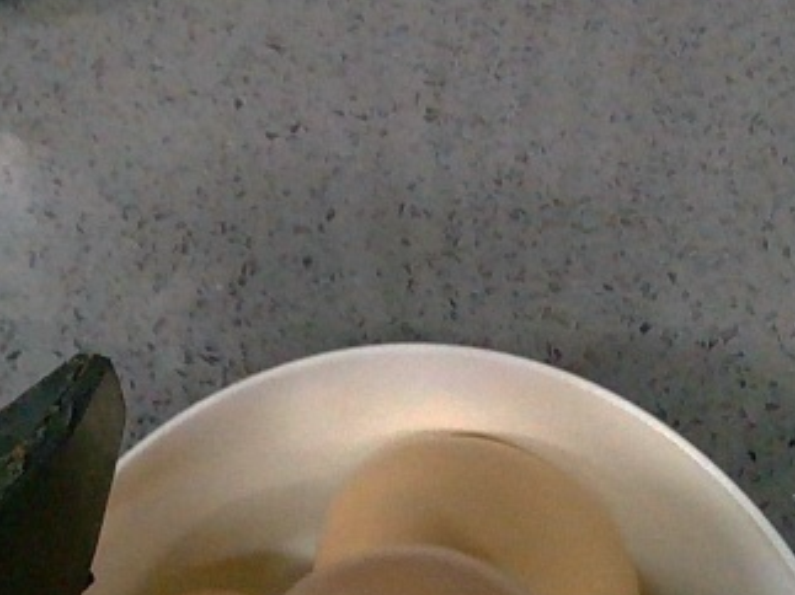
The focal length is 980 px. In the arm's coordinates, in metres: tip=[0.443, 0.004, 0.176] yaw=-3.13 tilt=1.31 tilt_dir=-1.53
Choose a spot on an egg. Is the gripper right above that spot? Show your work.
Egg: pixel (481, 497)
Going straight down, the gripper lands at: (510, 573)
Offset right in the picture: about -0.004 m
Offset up in the picture: about 0.011 m
Picture right, in the arm's axes = (cos(yaw), sin(yaw)) = (cos(-3.13), sin(-3.13)) = (-1.000, -0.012)
Picture up, in the arm's axes = (-sin(yaw), cos(yaw)) = (0.012, -1.000)
Move = offset right * picture right + offset up * picture up = -0.004 * (-1.000, -0.012) + 0.011 * (0.012, -1.000) = (0.004, -0.011) m
New position = tip + move = (0.443, 0.004) + (0.004, -0.011) = (0.447, -0.007) m
Length of the move = sqrt(0.004^2 + (-0.011)^2) = 0.012 m
Lined up (within 0.02 m)? 0.012 < 0.02, so yes
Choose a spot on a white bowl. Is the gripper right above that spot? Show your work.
White bowl: pixel (222, 492)
Going straight down, the gripper lands at: (510, 573)
Offset right in the picture: about -0.045 m
Offset up in the picture: about 0.017 m
Picture right, in the arm's axes = (cos(yaw), sin(yaw)) = (cos(-3.13), sin(-3.13)) = (-1.000, -0.012)
Picture up, in the arm's axes = (-sin(yaw), cos(yaw)) = (0.012, -1.000)
Move = offset right * picture right + offset up * picture up = -0.045 * (-1.000, -0.012) + 0.017 * (0.012, -1.000) = (0.045, -0.016) m
New position = tip + move = (0.443, 0.004) + (0.045, -0.016) = (0.488, -0.012) m
Length of the move = sqrt(0.045^2 + (-0.016)^2) = 0.048 m
Lined up (within 0.02 m)? 0.048 >= 0.02, so no
